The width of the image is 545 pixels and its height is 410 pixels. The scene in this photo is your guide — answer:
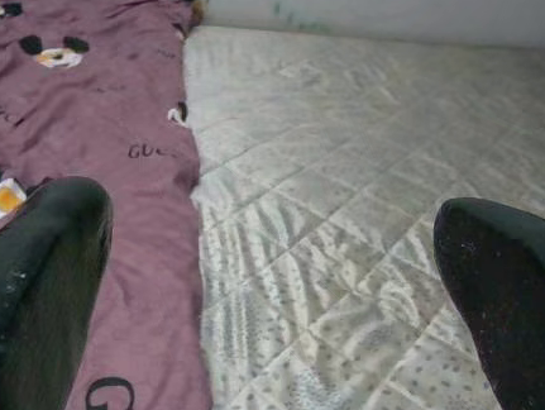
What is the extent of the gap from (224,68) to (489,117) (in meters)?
0.576

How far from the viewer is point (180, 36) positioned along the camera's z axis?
117.1 centimetres

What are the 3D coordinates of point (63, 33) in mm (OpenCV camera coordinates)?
(-437, -358, 1034)

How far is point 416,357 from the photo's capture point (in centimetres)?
57.1

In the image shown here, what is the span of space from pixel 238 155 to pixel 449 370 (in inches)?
17.51

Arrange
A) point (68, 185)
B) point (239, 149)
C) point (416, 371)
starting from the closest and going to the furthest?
1. point (68, 185)
2. point (416, 371)
3. point (239, 149)

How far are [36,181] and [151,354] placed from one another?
331 millimetres

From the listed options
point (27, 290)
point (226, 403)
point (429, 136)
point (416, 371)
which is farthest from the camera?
point (429, 136)

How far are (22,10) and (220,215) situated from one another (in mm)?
732

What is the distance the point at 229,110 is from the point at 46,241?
35.56 inches

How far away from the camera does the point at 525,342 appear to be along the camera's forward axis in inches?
3.05

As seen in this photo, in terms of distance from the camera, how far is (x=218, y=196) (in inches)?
29.22

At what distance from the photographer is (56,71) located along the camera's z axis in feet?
3.028

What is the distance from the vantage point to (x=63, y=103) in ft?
2.758

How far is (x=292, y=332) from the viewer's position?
573mm

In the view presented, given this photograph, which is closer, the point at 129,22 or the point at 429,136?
the point at 429,136

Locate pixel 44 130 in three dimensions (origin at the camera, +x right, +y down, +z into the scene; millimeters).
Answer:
(-356, -115, 779)

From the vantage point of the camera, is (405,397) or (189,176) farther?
(189,176)

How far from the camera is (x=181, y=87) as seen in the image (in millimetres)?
965

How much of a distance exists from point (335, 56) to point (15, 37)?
2.384ft

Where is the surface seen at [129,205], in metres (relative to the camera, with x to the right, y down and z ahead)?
(-0.186, 0.001, 0.659)

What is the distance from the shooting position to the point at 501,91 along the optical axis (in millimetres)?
1232
